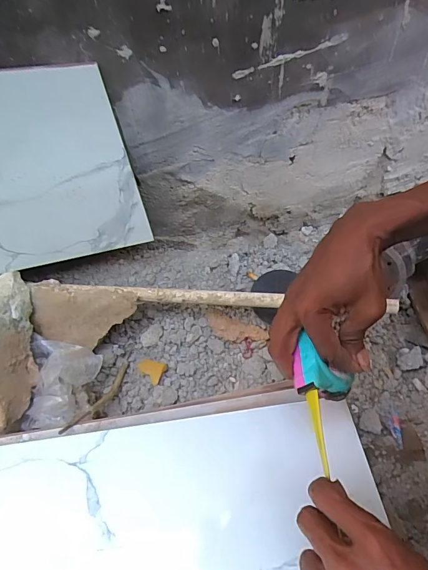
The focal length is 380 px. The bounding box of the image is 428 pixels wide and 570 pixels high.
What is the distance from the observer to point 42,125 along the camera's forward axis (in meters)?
0.419

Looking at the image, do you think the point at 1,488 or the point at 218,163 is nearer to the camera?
the point at 1,488

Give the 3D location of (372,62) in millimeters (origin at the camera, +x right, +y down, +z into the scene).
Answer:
(180, -254, 434)

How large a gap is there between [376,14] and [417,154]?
0.741 feet

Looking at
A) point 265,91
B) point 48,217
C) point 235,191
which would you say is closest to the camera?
point 265,91

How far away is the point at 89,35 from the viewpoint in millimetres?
371

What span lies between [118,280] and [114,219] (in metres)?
0.132

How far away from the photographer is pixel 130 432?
0.426m

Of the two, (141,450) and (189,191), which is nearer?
(141,450)

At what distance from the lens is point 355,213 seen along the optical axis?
33.4cm

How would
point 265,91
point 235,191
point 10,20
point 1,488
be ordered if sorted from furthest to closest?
point 235,191, point 265,91, point 1,488, point 10,20

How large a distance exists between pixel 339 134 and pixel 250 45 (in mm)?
171

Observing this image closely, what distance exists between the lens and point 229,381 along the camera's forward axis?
0.563 meters

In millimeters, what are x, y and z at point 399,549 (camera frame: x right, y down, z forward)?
(109, 156, 224)

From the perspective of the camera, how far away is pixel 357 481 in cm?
40.3

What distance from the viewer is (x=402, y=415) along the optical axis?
0.522m

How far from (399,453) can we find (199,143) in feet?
1.542

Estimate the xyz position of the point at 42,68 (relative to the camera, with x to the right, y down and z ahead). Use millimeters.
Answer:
(-171, -217, 382)

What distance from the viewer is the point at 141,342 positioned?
0.600 metres

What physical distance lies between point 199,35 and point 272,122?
5.41 inches

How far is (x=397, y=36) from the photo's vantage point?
1.368ft

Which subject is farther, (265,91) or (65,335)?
(65,335)

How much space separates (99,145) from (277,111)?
218 mm
